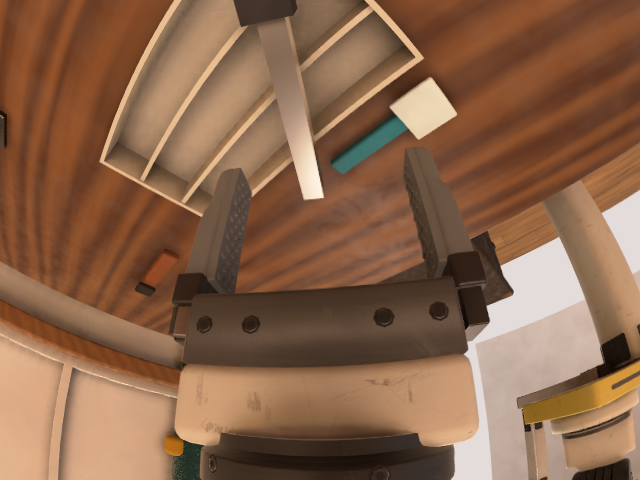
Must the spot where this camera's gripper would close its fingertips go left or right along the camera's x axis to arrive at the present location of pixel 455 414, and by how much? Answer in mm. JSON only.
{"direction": "right", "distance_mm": 26}

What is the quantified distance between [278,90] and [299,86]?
0.043 feet

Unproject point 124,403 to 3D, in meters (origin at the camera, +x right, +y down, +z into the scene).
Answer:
(-0.650, 0.543, 0.750)

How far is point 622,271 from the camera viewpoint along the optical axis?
0.311 meters

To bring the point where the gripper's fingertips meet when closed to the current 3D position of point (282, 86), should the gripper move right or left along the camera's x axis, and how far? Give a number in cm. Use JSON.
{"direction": "left", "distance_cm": 2.4}

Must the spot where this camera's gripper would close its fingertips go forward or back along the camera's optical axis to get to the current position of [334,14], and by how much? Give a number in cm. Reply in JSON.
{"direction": "forward", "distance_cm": 3.4}

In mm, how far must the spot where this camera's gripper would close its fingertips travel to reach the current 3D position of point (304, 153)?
86

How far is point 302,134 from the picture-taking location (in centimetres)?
19.4

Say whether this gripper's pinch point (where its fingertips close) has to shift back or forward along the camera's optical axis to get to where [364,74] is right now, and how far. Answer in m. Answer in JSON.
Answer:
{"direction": "forward", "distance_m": 0.072}

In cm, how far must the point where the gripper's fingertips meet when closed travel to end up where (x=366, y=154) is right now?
14.6

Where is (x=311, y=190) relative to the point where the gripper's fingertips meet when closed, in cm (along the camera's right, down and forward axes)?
(-0.8, -0.9, 10.9)

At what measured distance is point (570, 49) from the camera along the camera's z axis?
0.156 metres

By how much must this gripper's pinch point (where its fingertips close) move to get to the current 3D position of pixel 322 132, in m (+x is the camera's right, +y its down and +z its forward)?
(0.000, -0.048, 0.083)

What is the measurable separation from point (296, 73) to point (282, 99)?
0.066ft

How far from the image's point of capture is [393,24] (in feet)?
0.470

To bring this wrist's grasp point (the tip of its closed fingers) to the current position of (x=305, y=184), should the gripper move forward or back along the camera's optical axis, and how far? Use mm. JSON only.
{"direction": "forward", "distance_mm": 104}

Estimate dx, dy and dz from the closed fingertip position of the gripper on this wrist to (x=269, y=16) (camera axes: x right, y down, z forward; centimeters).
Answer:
(-2.7, -8.3, -0.5)

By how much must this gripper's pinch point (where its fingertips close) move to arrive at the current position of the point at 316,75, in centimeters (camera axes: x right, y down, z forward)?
(-0.4, -9.2, 7.3)

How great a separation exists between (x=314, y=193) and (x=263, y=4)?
0.148 metres

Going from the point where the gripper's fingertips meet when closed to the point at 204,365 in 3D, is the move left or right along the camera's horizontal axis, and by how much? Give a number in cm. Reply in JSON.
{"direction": "left", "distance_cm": 2.9}
